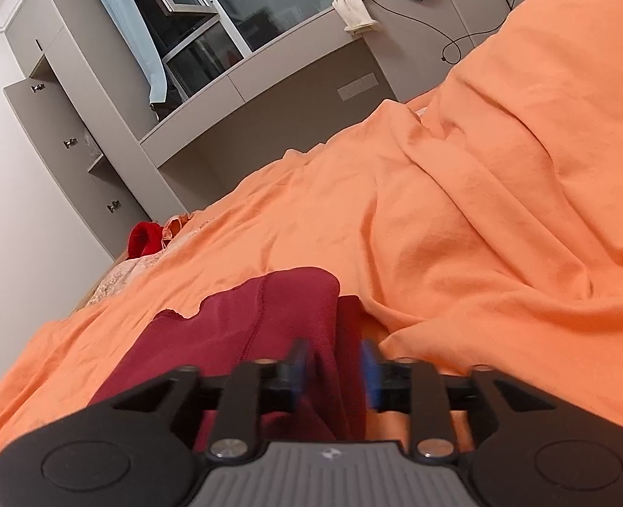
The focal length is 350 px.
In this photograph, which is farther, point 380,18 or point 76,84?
point 76,84

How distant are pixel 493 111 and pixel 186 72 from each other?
258.1cm

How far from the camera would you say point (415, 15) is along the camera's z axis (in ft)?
4.213

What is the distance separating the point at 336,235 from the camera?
35.1 centimetres

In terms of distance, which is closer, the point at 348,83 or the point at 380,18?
the point at 380,18

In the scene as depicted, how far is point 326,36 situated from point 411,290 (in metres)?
1.575

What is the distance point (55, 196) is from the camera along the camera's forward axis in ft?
5.719

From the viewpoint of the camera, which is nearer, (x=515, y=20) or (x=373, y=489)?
(x=373, y=489)

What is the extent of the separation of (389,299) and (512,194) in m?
0.118

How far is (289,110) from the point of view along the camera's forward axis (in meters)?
2.130

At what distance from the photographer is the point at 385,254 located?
10.45 inches

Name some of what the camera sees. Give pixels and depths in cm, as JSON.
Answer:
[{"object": "orange bedspread", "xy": [542, 216], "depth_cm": 20.1}, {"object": "bed", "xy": [519, 216], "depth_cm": 20.6}]

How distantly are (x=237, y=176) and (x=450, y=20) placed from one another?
1.709 metres

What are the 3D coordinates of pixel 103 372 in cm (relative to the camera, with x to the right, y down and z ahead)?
(-33.0, 18.4, 46.2)

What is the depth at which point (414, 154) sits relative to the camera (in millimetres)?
320

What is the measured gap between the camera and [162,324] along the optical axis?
0.276 metres

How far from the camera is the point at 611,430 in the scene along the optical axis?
48 millimetres

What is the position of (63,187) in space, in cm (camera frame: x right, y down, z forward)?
(-158.7, -42.8, 180.9)
